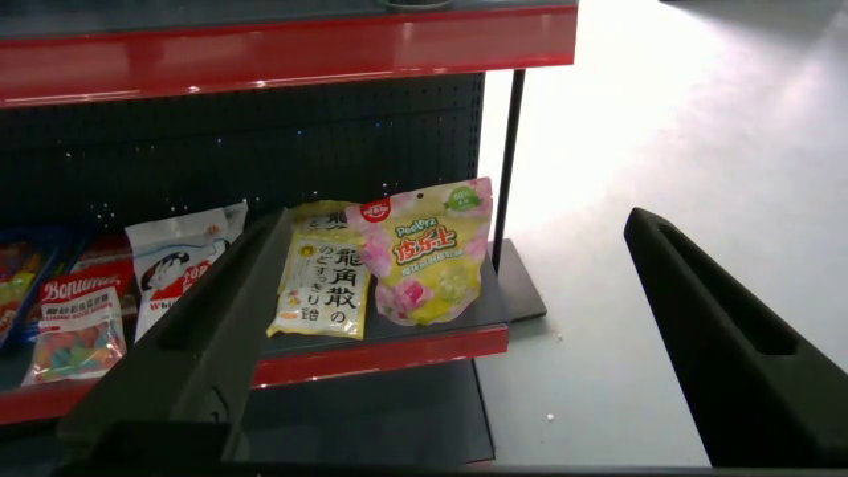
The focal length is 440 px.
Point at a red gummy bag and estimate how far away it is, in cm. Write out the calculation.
Position in the image: (81, 345)
Edge pixels: (72, 378), (85, 269)
Apparent span = √((85 − 72)² + (378 − 269)²) = 110 px
Real span ≈ 15.8 cm
Distance from the camera = focal length × real span ÷ apparent span = 440 × 15.8 ÷ 110 = 63.2 cm
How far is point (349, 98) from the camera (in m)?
0.655
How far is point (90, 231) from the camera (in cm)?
73.8
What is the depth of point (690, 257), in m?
0.106
